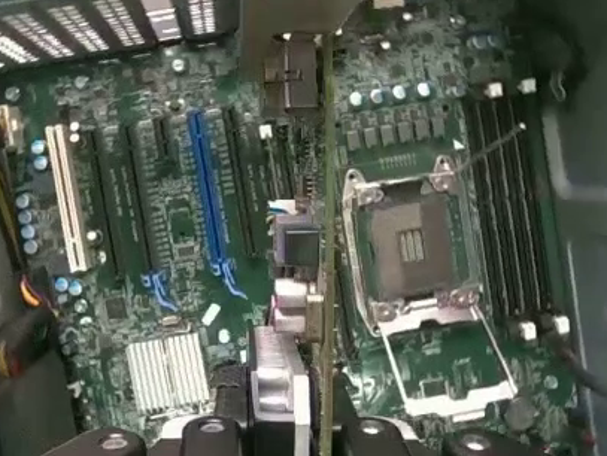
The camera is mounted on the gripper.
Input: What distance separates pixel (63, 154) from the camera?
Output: about 32.5 cm
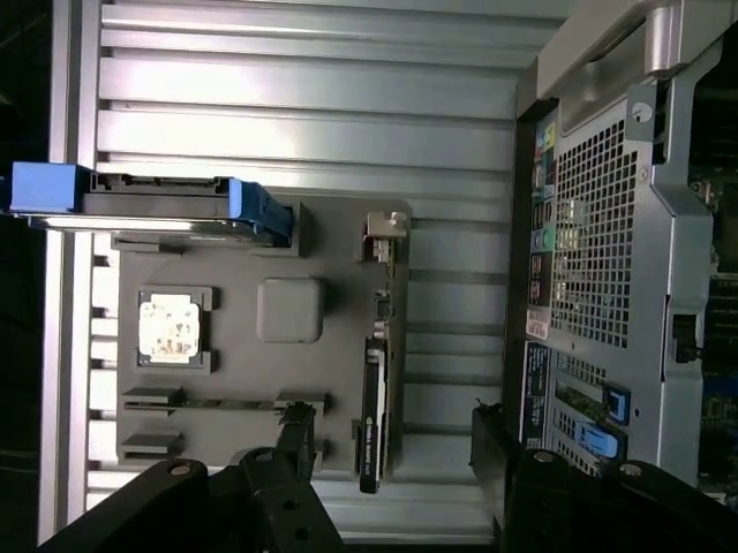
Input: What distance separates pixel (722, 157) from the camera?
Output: about 32.8 cm
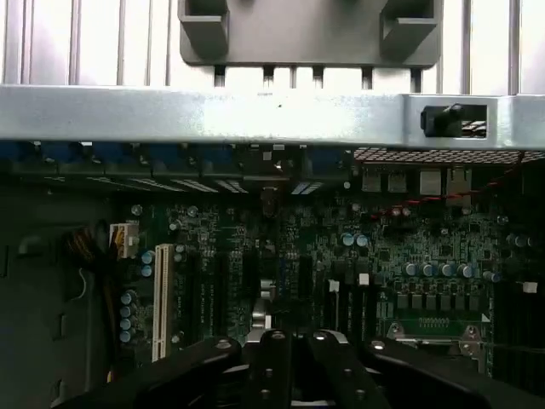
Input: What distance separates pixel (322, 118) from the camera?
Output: about 9.8 cm
